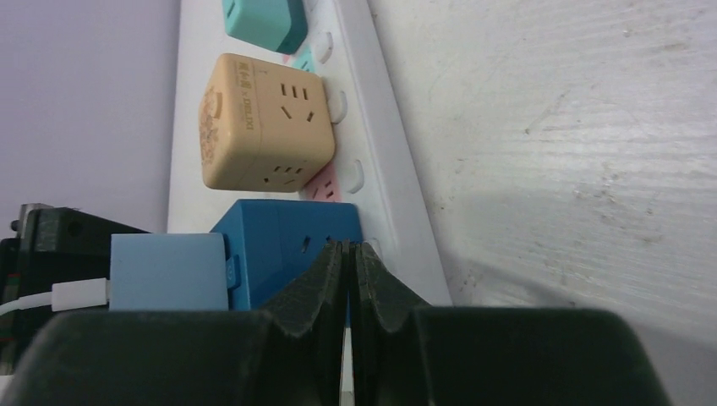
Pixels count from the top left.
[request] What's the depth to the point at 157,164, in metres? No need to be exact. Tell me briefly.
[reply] It's roughly 0.72 metres from the lens.
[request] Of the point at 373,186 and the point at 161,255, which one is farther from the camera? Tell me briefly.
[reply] The point at 373,186 is the more distant one.
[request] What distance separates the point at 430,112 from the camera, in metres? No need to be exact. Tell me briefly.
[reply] Around 0.19 metres.
